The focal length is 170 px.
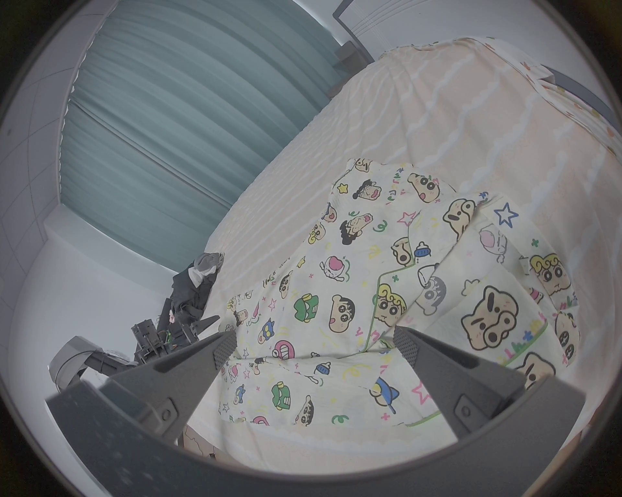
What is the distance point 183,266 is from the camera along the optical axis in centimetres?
210.0

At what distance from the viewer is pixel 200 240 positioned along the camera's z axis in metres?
1.860

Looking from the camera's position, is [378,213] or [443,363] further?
[378,213]

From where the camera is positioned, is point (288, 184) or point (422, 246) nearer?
point (422, 246)

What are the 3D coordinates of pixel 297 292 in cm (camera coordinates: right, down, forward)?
(-2.1, 7.5, 27.8)

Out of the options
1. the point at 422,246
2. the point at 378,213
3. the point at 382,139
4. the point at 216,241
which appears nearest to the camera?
the point at 422,246

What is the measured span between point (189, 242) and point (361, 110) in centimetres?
222.7

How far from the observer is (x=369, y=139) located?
0.344m

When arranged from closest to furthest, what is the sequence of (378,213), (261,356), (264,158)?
(378,213) < (261,356) < (264,158)

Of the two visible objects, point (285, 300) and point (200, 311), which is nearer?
point (285, 300)

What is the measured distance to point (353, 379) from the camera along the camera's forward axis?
13.4cm

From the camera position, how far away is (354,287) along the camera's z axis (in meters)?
0.217

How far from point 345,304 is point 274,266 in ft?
0.748

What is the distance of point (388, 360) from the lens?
0.129 metres

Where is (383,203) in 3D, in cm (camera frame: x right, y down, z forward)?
(11.2, -6.9, 23.9)

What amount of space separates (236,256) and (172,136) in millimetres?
1376

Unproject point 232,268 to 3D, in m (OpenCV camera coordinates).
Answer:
(-0.305, 0.079, 0.617)

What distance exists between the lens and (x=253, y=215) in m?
0.739

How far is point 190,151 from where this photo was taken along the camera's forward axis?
3.752ft

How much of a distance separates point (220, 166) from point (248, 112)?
53.5cm

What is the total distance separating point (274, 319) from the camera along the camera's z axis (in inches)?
11.90

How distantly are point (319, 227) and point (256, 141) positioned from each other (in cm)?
133.7

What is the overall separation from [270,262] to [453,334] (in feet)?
1.258
